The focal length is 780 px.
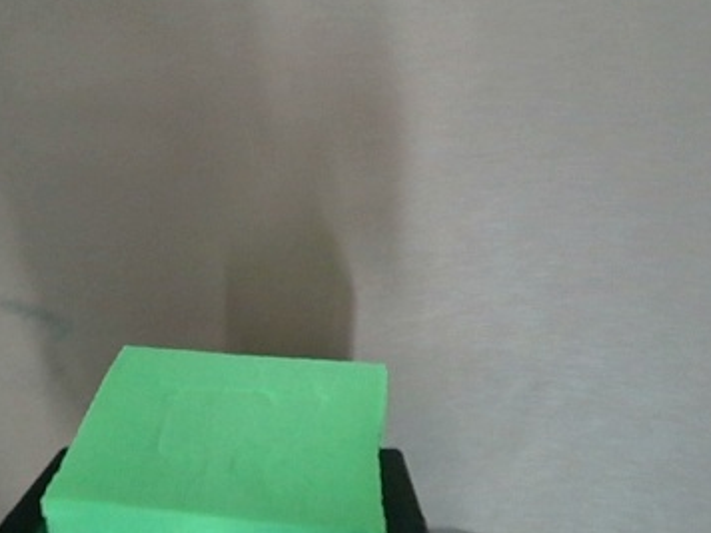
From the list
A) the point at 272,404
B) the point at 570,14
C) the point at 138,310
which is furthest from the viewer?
the point at 138,310

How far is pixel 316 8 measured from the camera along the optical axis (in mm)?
172

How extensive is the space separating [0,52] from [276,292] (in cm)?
8.8

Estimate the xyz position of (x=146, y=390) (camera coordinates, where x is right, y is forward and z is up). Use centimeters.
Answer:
(-4.2, 15.4, -2.5)

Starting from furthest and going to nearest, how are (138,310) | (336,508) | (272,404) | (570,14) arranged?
(138,310) > (570,14) > (272,404) > (336,508)

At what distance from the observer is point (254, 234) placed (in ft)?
0.621

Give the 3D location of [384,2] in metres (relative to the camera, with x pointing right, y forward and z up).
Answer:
(0.006, 0.172, 0.059)

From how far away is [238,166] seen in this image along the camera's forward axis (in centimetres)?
18.4

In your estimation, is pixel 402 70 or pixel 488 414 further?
pixel 488 414

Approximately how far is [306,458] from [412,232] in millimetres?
70

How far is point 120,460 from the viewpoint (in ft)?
0.431

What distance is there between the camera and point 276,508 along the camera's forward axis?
125 mm

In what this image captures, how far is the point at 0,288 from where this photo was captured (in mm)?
192

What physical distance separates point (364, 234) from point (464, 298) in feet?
0.097

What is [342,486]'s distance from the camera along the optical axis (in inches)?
5.23

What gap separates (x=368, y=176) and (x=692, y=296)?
0.276 feet

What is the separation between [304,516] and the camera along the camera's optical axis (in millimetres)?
124

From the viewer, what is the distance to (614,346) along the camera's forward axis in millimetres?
201

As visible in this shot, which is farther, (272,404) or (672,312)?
(672,312)

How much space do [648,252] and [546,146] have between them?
0.037 m

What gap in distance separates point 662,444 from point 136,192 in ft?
0.487

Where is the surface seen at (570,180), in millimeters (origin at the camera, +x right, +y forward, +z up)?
(50, 187, 20)
